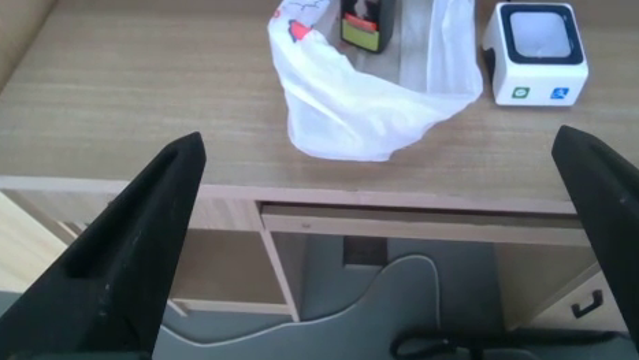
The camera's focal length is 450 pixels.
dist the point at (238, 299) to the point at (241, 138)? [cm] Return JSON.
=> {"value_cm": 61.2}
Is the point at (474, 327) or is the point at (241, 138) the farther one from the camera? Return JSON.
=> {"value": "point at (474, 327)"}
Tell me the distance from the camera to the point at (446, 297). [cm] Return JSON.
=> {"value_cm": 113.3}
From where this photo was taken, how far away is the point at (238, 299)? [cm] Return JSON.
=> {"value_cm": 104.0}
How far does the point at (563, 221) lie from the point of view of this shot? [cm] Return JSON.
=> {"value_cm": 53.1}
